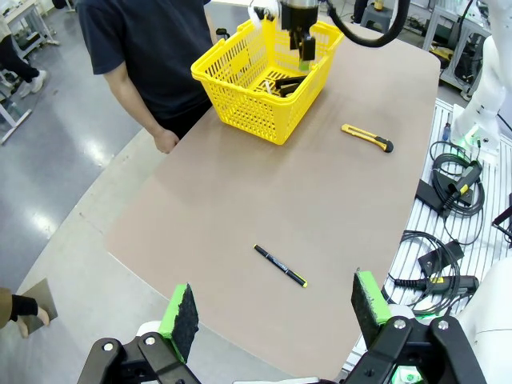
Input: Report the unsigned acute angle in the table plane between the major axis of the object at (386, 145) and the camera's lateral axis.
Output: 34 deg
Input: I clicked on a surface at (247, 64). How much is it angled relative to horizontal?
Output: 83 deg
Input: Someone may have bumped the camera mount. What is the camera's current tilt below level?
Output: 60 deg
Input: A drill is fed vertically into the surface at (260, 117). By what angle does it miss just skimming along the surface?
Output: 8 deg
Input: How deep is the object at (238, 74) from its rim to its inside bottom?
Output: 18.1cm
